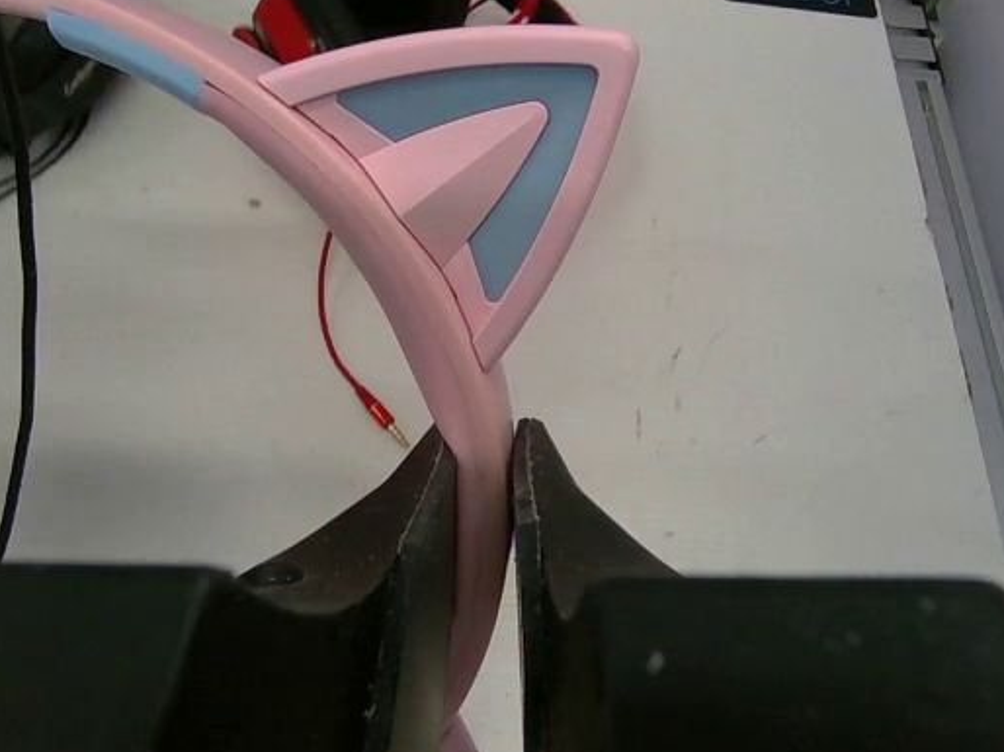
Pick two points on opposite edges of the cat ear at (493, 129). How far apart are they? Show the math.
Real size ≈ 3.9 cm
Endpoints: (393, 208), (614, 34)
Size in the image = √((614 − 393)² + (208 − 34)²) = 281 px
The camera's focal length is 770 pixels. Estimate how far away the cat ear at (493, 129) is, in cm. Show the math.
Distance = focal length × real size / size in the image = 770 × 3.9 / 281 = 10.7 cm
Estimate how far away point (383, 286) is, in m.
0.114
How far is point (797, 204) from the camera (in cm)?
44.5
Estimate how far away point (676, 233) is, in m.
0.426
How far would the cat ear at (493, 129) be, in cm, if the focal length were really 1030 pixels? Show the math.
Distance = focal length × real size / size in the image = 1030 × 3.9 / 281 = 14.3 cm
